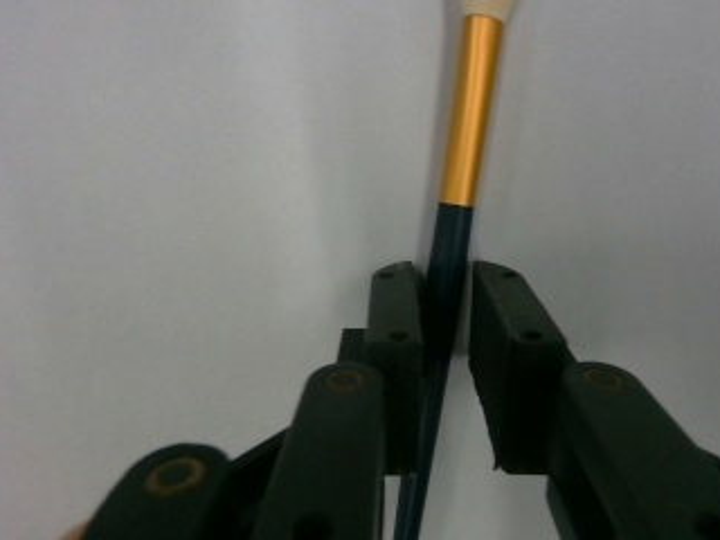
Prompt: Compute the norm of the vector from pixel (x=266, y=64) to pixel (x=370, y=176). Use cm. Round it. Tell me briefly.
Response: Looks like 3 cm.

Prompt: distance camera pixel (x=649, y=28)
Use cm. Round it. Tell me briefly.
Response: Approximately 9 cm.

Prompt: Point to a gold ferrule, then give the depth in cm. Not visible? Then just say "null".
Response: (x=471, y=113), 9 cm

